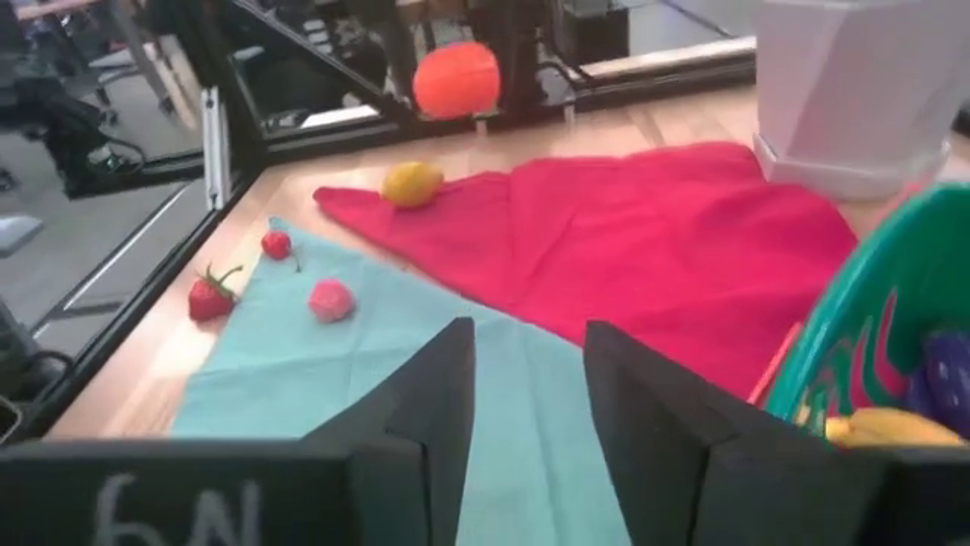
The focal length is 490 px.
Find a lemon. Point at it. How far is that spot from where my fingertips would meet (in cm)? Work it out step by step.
Where the fingertips would meet: at (530, 353), depth ≈ 10.9 cm
Lemon: at (411, 184), depth ≈ 46.1 cm
Ahead = object depth - fingertip depth = 46.1 - 10.9 = 35.2 cm
Right of the fingertips ≈ -7.7 cm
Down from the fingertips ≈ -9.8 cm
Total distance = √(ahead² + right² + down²) = √(35.2² + (-7.7)² + (-9.8)²) = 37.3 cm
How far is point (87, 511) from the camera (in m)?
0.036
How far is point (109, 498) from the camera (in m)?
0.035
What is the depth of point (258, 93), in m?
0.630
